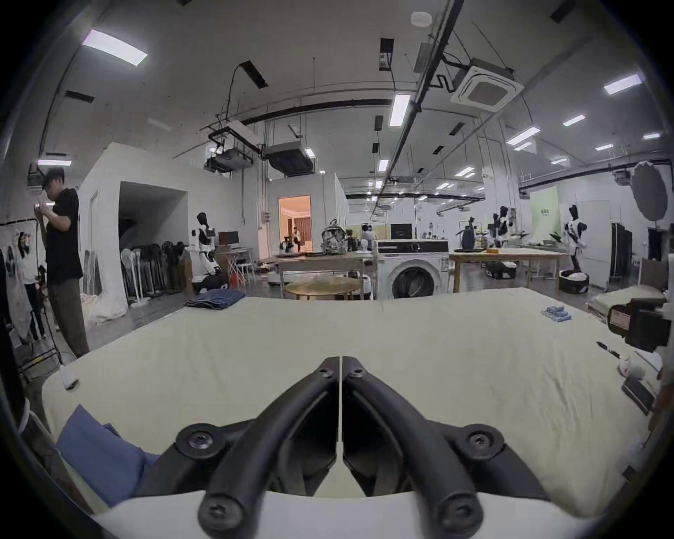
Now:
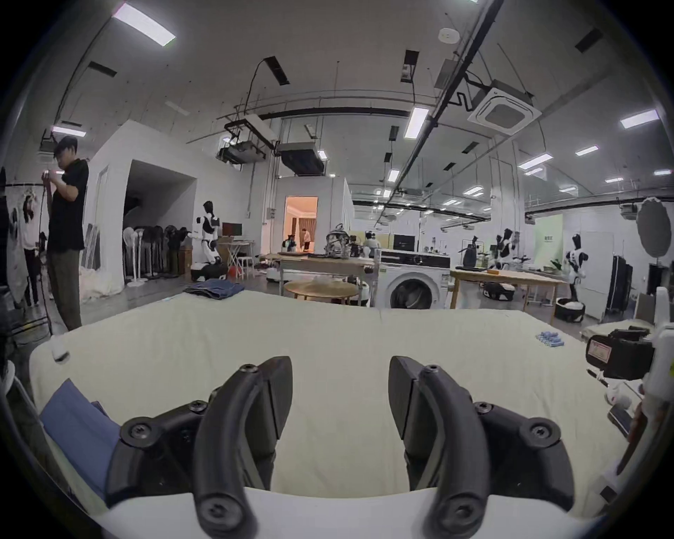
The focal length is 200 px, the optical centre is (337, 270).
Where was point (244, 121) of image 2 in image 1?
[228, 129]
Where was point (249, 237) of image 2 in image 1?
[246, 244]
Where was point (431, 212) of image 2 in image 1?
[425, 197]
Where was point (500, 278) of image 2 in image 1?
[501, 256]
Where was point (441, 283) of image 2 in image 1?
[441, 267]
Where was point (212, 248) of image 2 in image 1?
[210, 259]
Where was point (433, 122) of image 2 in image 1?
[417, 108]
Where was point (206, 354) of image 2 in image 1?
[211, 367]
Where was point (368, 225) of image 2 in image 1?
[363, 218]
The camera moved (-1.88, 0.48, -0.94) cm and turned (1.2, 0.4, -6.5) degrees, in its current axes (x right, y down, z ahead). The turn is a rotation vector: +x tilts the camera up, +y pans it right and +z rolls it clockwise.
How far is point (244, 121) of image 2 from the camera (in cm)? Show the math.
Same point in image 1: (228, 129)
Lens distortion: too large to triangulate
Depth by eye ≈ 342.4 cm
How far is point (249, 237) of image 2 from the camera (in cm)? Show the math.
Same point in image 1: (246, 244)
Lens distortion: small
With the camera's turn undone = (246, 244) rotated by (-1.2, -0.4, 6.5) degrees = (248, 238)
Disparity in x = 248 - 249 = -1 px, too small to triangulate
Depth by eye ≈ 590.8 cm
